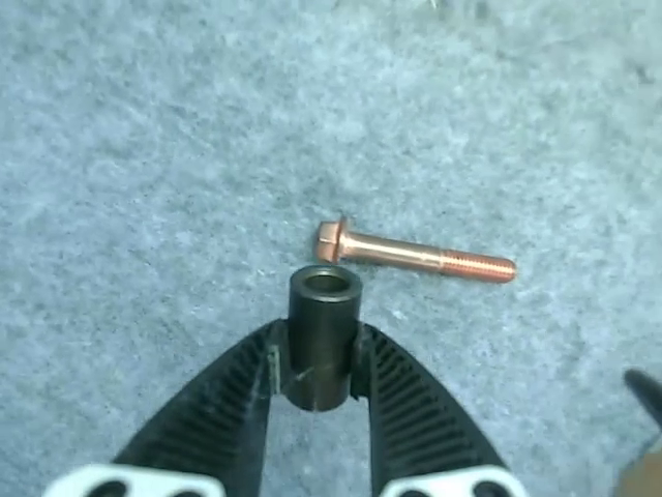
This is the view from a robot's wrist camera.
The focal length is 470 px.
1. Okay, the dark metal sleeve near [318, 335] versus the copper bolt: which one's closer to the camera?
dark metal sleeve
